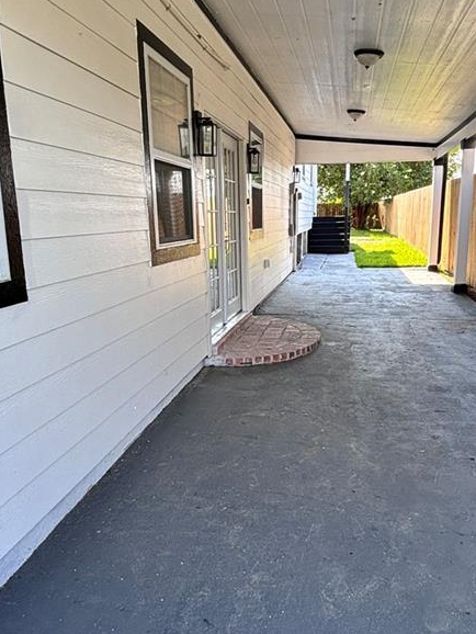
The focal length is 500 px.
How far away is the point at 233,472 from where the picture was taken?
2605 mm

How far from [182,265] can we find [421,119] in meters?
6.34

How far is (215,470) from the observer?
2.63m

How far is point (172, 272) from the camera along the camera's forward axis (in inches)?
139

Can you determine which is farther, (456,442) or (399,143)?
(399,143)

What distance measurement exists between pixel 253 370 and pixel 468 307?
4.16 m

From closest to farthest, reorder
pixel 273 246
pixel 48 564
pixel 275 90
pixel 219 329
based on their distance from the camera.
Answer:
pixel 48 564 < pixel 219 329 < pixel 275 90 < pixel 273 246

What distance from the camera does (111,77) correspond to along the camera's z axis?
8.59 feet

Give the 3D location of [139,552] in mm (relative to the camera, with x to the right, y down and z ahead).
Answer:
(-393, 944, 1991)

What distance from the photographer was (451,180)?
33.8 feet

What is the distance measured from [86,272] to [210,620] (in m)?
1.54

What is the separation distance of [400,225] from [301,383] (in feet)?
55.1

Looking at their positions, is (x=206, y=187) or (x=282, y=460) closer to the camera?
(x=282, y=460)

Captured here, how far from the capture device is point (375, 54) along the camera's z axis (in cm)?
489

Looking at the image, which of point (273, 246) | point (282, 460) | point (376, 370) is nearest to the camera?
point (282, 460)

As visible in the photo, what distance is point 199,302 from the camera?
414 cm

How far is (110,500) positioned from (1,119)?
1.67 metres

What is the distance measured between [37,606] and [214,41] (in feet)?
14.2

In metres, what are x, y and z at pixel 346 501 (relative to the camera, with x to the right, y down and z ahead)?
(0.50, 0.86, 2.31)

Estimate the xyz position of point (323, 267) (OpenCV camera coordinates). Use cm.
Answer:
(209, -122, 1246)

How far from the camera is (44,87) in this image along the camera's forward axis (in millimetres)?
2049

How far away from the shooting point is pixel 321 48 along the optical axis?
196 inches
